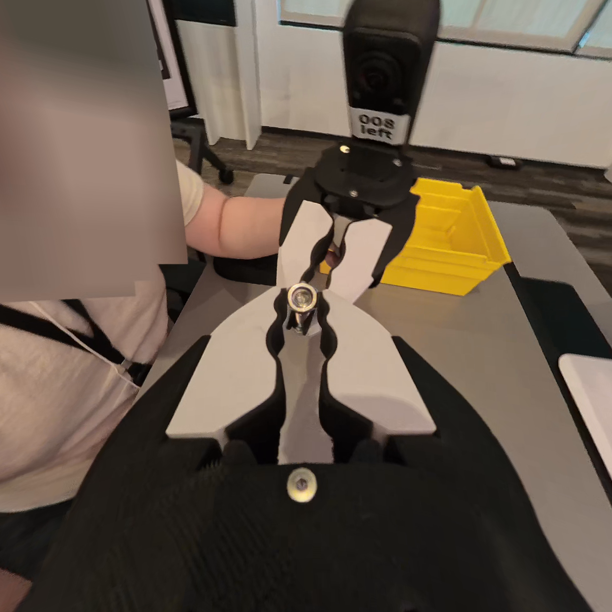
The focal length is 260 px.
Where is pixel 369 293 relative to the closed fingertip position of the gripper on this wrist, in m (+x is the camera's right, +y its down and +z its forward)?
(0.116, -0.016, 0.312)

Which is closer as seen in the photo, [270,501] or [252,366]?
[270,501]

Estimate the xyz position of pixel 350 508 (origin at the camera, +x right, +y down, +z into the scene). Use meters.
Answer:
(0.008, 0.037, 0.047)

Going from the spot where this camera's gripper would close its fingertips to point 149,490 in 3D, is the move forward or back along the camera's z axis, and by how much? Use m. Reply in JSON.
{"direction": "back", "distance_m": 0.093}

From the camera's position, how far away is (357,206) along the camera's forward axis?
184 millimetres

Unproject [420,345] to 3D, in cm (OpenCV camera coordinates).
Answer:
(17.9, 6.1, 40.1)

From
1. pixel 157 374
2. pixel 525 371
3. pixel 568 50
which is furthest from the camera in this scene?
pixel 568 50

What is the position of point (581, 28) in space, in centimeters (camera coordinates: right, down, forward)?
(197.7, -199.3, 184.2)

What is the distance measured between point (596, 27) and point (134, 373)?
135.24 inches

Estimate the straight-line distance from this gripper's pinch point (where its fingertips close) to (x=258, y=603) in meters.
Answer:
0.119

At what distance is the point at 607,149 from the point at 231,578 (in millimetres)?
3820

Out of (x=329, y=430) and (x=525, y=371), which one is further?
(x=525, y=371)

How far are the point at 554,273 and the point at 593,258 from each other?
1856mm

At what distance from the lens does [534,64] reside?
6.457ft

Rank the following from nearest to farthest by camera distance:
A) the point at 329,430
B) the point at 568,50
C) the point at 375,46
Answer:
1. the point at 329,430
2. the point at 375,46
3. the point at 568,50

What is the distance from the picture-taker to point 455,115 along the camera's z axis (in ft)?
7.461

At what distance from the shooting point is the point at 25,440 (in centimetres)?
23.3

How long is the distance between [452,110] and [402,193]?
9.524 ft

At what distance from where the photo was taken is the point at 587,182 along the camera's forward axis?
2367 millimetres

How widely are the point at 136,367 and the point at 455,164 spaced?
298.7cm

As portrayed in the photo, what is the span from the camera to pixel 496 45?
6.443 ft

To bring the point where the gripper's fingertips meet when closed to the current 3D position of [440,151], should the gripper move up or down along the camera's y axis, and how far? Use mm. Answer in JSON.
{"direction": "up", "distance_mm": 1527}

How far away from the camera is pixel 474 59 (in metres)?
1.992

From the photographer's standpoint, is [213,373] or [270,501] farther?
[213,373]

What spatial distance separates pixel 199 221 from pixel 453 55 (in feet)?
9.019

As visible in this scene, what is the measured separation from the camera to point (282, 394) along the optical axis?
77mm

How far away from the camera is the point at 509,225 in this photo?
60.1 cm
